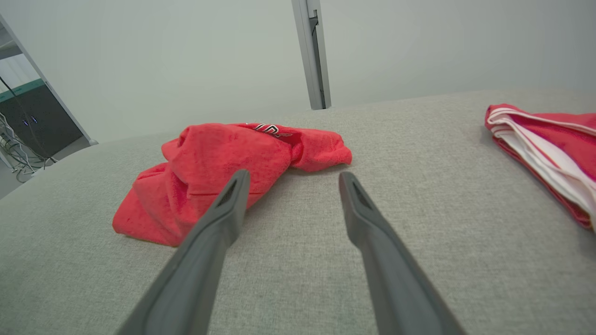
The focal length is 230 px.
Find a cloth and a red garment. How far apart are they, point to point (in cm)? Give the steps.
Cloth: at (549, 140), depth ≈ 19.3 cm
Red garment: at (216, 149), depth ≈ 19.2 cm
Gap across the image ≈ 29.3 cm
Depth gap = 19.3 - 19.2 = 0.1 cm
Distance = sqrt(gap across the image^2 + depth gap^2) = sqrt(29.3^2 + 0.1^2) = 29.3 cm
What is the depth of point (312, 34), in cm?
61.2
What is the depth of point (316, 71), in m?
0.66
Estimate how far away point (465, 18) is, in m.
0.52
